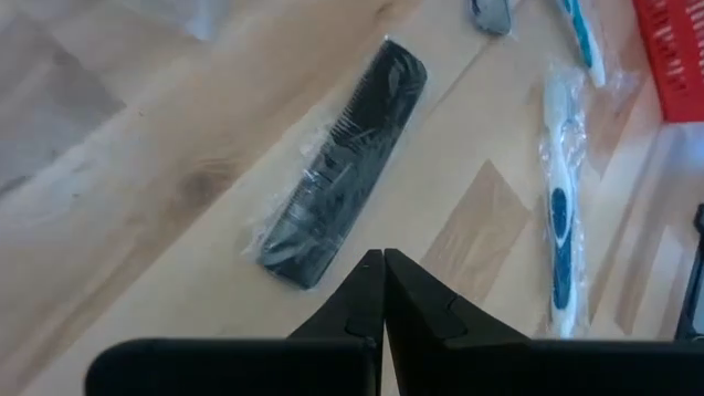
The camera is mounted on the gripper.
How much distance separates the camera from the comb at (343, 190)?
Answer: 6.2 in
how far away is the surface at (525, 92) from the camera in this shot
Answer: 8.8 in
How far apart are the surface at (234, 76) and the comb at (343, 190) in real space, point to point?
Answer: 2.5 in
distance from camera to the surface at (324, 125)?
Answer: 6.1 in
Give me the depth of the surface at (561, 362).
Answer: 1.3 in
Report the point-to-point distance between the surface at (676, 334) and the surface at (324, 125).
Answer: 12.8 in
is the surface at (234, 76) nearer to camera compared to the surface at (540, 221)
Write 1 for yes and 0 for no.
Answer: 1
